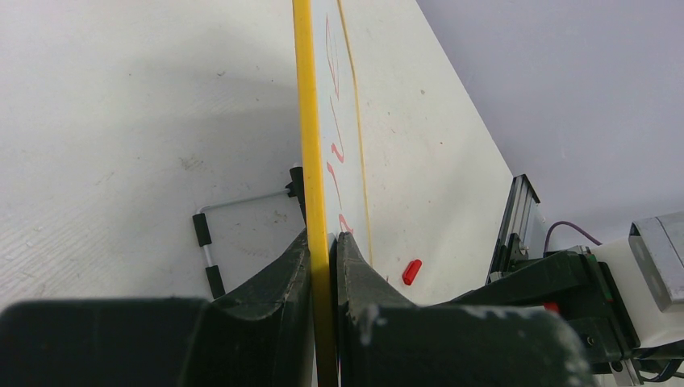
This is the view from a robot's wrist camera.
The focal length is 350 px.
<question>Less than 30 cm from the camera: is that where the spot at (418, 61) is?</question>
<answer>No.</answer>
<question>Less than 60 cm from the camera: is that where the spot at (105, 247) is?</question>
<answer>Yes.</answer>
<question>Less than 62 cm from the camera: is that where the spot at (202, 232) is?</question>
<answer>Yes.</answer>
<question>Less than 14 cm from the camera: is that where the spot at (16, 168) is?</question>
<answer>No.</answer>
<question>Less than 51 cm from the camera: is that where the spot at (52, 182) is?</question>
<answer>Yes.</answer>
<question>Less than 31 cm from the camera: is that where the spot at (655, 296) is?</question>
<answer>Yes.</answer>
